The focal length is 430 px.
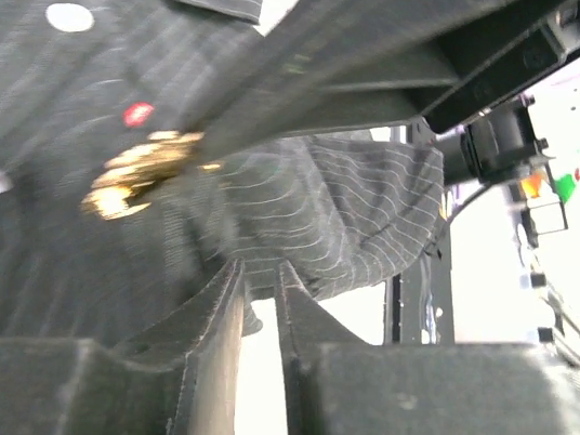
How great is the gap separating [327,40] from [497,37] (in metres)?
0.040

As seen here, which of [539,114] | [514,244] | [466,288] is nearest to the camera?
[539,114]

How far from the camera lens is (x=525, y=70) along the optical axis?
0.378ft

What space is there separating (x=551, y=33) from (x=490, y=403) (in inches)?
4.09

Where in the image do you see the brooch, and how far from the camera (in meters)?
[139,172], 0.116 meters

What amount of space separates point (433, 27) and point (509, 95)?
0.171ft

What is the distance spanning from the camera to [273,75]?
0.102 metres

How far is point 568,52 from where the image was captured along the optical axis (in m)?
0.118

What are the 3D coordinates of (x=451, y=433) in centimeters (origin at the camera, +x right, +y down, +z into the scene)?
(1.2, 1.5, 3.0)

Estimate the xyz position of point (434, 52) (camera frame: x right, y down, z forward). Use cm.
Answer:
(3.8, -4.3, 11.2)

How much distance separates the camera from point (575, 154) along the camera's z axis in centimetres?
41.4

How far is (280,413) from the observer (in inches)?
11.01

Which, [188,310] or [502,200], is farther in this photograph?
[502,200]

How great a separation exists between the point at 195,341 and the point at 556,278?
1162 millimetres

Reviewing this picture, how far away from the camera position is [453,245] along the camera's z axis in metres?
0.589

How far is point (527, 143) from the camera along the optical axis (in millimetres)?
439

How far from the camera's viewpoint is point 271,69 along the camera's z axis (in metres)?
0.102
